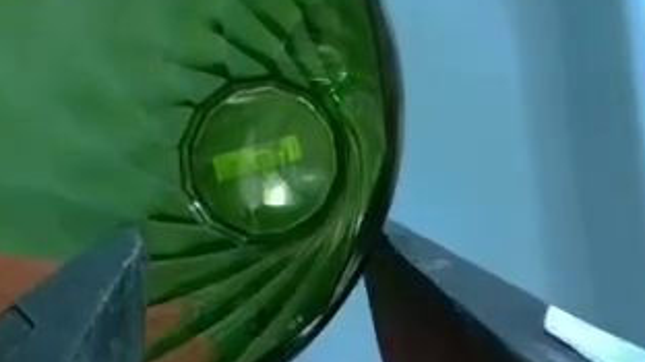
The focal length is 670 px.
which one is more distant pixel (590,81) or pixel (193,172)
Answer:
pixel (590,81)
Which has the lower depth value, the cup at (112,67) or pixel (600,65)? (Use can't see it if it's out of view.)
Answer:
cup at (112,67)
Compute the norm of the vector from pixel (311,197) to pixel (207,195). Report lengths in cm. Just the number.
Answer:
1.8
